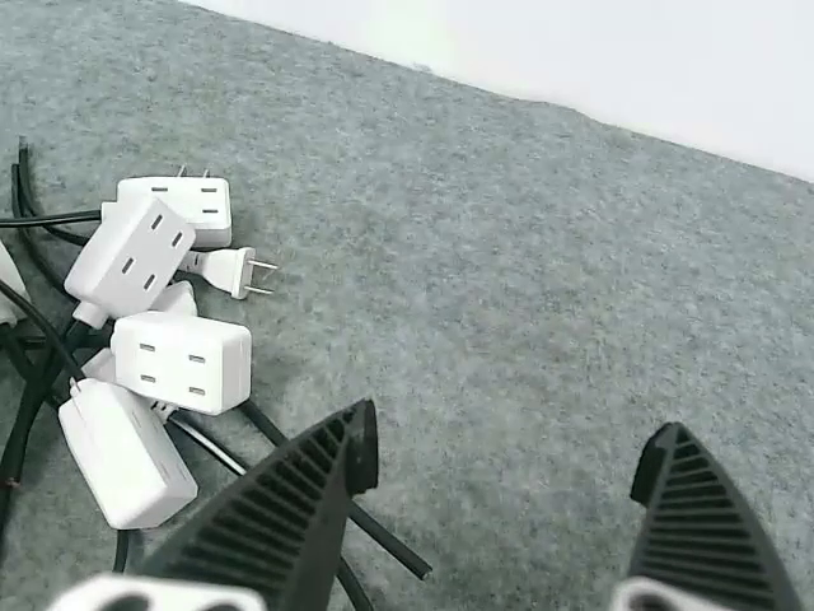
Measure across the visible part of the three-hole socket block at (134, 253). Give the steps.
Actual size ≈ 5.3 cm
Edges: (90, 314), (168, 207)
Apparent size = √((168 - 90)² + (314 - 207)²) = 132 px
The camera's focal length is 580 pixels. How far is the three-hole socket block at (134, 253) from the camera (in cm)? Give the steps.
Depth = focal length · actual size / apparent size = 580 · 5.3 / 132 = 23.3 cm
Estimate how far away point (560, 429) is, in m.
0.262
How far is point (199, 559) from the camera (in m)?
0.079
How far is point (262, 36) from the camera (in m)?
0.406
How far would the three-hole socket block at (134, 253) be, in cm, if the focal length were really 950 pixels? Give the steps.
Depth = focal length · actual size / apparent size = 950 · 5.3 / 132 = 38.1 cm
